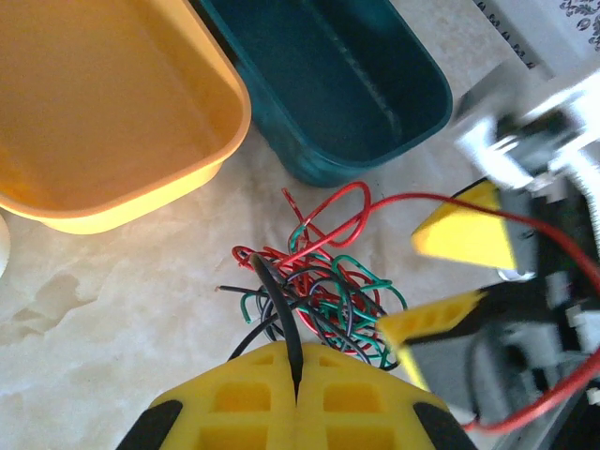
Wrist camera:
Prompt: How much distance separates the camera from pixel (221,99), in cm? Return JSON.
Response: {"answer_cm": 27.0}

Prompt: Pixel (100,227) — depth, in cm? Return JSON.
Response: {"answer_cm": 23.6}

Prompt: Is the distance from the camera to pixel (439,33) smaller than the distance from the camera to pixel (343,135)? Return JSON.
Response: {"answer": false}

Prompt: camera to pixel (55,147) distance pls
Answer in cm. Return JSON.
Response: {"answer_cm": 25.9}

Prompt: Would pixel (155,166) be more than 16 centimetres from the camera in this shot? Return JSON.
Response: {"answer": true}

Prompt: Compute the depth of pixel (35,188) in camera coordinates. Answer in cm. Return JSON.
Response: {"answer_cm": 24.5}

